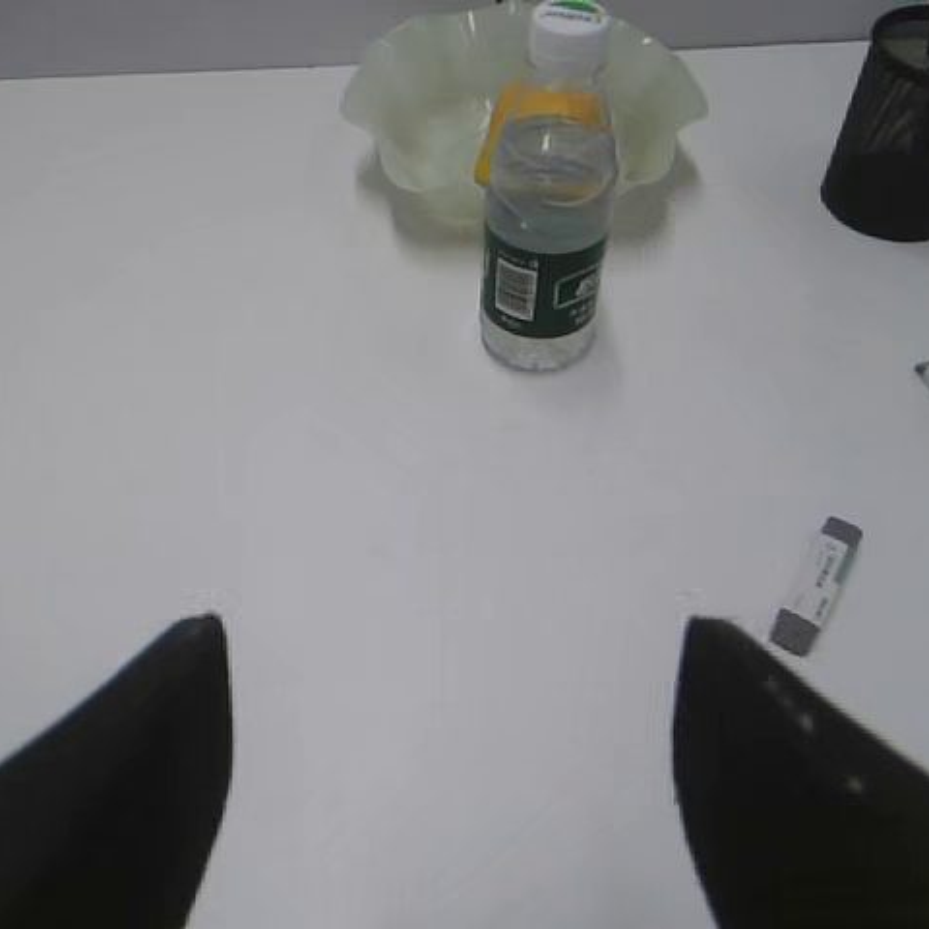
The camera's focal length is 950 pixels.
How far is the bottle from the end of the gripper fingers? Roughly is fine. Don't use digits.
Thirty-two centimetres
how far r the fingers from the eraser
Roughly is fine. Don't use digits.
Thirty-one centimetres
